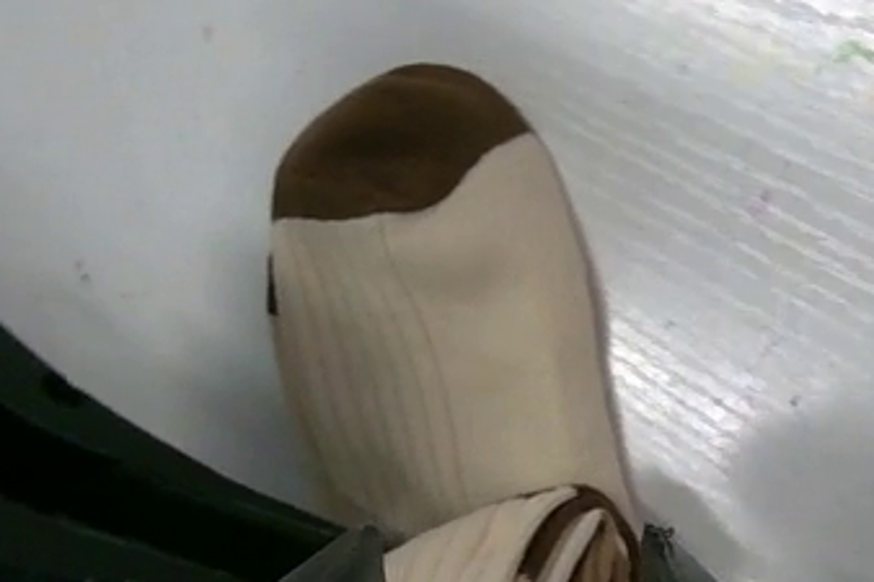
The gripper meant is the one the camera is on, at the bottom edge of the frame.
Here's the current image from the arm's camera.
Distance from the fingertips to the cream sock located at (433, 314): 9 centimeters.
